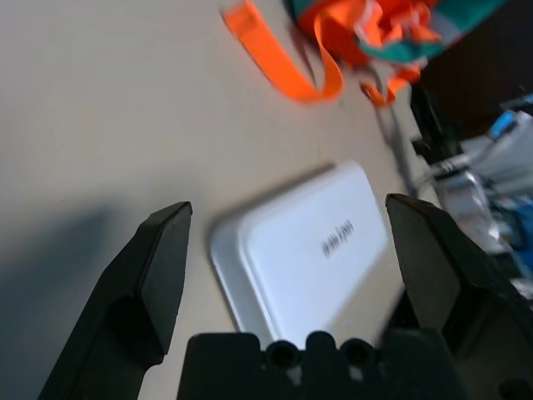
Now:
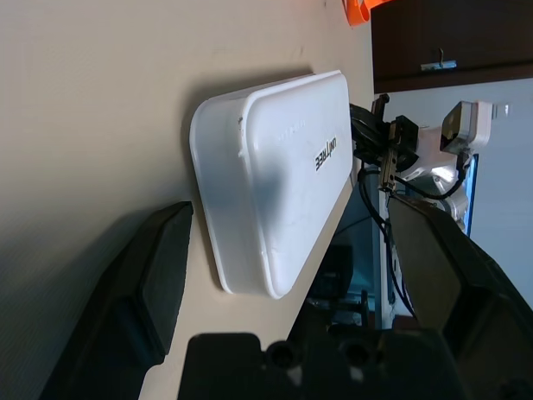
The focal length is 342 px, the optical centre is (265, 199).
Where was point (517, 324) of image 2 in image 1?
on the gripper
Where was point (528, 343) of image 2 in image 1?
on the gripper
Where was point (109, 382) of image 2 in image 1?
on the gripper
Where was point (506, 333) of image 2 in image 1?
on the gripper
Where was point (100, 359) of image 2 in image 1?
on the gripper
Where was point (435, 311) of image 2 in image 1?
on the gripper
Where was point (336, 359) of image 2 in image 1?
on the gripper
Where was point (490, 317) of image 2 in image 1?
on the gripper
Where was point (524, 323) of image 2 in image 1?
on the gripper
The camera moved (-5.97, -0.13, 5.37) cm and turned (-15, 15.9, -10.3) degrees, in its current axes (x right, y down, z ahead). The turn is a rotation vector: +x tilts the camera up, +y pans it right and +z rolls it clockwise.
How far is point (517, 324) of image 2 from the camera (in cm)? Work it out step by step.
Match in image 1: it moves with the camera, so can't triangulate
Depth by eye: about 6.7 cm
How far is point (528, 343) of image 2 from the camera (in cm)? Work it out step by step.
Match in image 1: it moves with the camera, so can't triangulate
Depth by eye: about 6.4 cm
